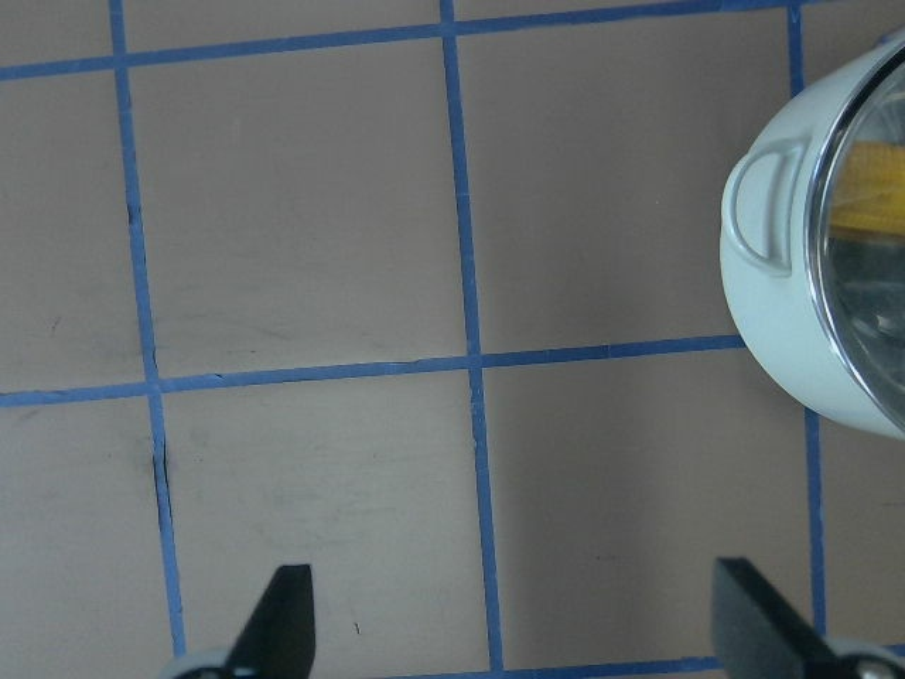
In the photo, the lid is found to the right of the gripper.
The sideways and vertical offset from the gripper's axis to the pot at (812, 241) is 16.9 centimeters to the right and 9.0 centimeters up.
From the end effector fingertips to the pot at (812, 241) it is 26.4 centimeters.
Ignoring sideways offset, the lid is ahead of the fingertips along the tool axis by 25.5 centimeters.
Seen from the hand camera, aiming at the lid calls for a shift up.
